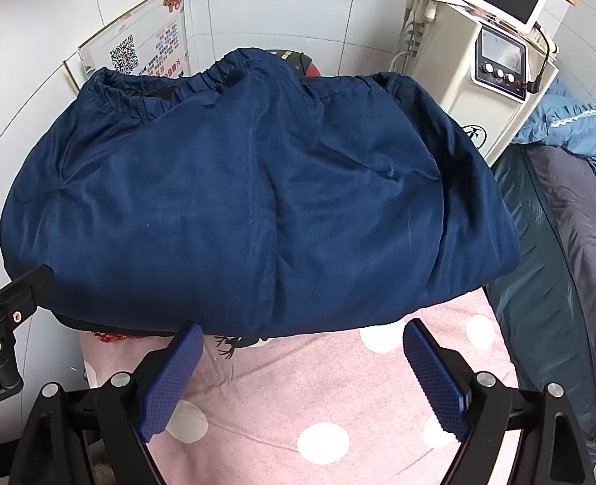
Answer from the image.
the spot at (422, 354) observed depth: 93 mm.
sensor-to-spot at (348, 443) distance: 330 mm.
line length the spot at (348, 443) to the spot at (422, 354): 346 mm.
sensor-to-spot at (213, 177) distance: 189 mm.
the spot at (444, 91) z distance from camera: 659 mm.
